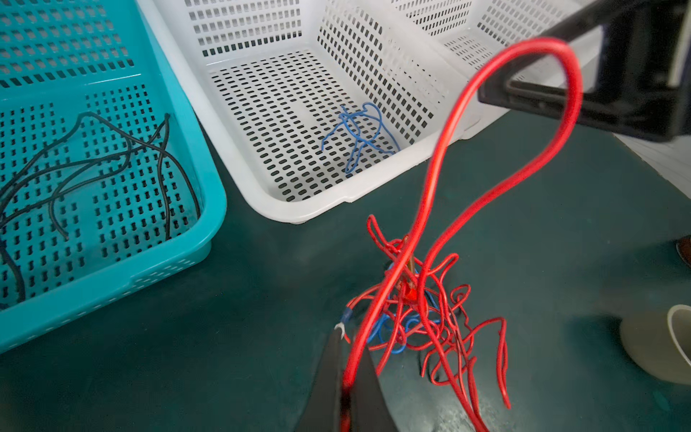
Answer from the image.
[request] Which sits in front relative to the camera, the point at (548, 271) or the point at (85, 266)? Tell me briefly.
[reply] The point at (85, 266) is closest.
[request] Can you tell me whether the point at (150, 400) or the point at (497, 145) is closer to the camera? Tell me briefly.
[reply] The point at (150, 400) is in front.
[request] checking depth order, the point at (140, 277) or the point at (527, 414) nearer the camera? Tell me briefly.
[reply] The closer one is the point at (140, 277).
